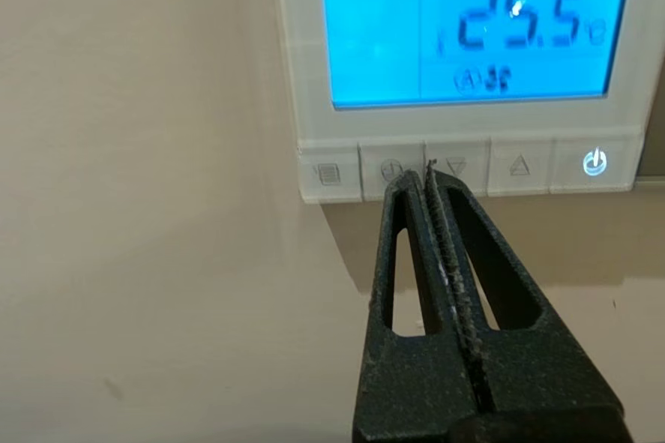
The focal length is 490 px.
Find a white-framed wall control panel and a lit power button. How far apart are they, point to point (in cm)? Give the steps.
White-framed wall control panel: pixel (475, 118), depth ≈ 11.1 cm
Lit power button: pixel (594, 162), depth ≈ 11.5 cm
Offset across the image ≈ 3.1 cm
Depth offset = 11.5 − 11.1 = 0.4 cm
Distance = √(offset across the image² + depth offset²) = √(3.1² + 0.4²) = 3.1 cm
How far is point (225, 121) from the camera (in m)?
0.128
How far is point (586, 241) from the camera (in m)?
0.146
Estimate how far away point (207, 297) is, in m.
0.158
